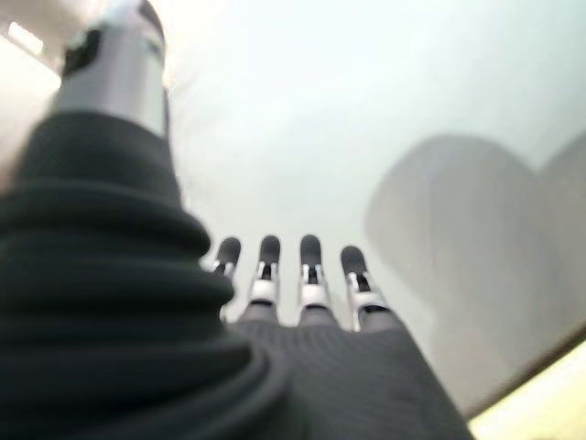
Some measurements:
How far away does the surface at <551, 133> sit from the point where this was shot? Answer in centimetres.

Its depth is about 28.6 centimetres.

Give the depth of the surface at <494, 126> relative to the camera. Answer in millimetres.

That's 305 millimetres.

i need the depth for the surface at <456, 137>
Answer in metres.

The surface at <456, 137> sits about 0.321 metres away.

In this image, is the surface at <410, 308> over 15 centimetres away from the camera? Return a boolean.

True

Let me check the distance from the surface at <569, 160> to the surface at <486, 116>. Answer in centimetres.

About 8.3 centimetres, straight-line.

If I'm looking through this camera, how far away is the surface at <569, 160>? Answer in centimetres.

Maybe 28.2 centimetres.

